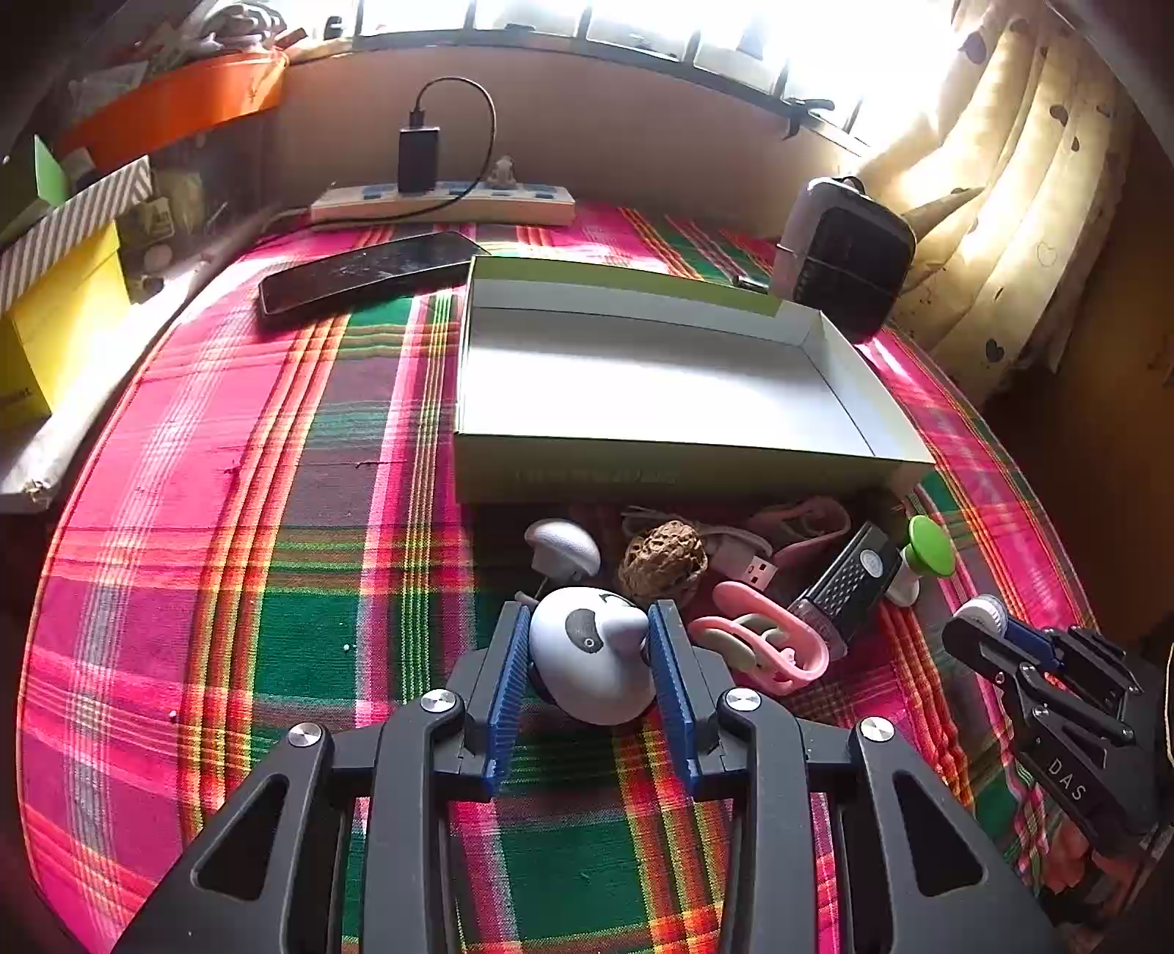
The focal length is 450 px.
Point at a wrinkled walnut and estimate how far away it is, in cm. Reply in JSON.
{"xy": [665, 562], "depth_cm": 13.4}
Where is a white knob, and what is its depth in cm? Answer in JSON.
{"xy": [563, 547], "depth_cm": 13.2}
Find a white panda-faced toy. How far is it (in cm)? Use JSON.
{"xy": [588, 665], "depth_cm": 11.0}
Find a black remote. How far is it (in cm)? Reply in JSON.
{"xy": [844, 584], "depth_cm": 14.4}
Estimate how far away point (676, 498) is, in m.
0.175
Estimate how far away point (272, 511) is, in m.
0.142
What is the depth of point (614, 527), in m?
0.168
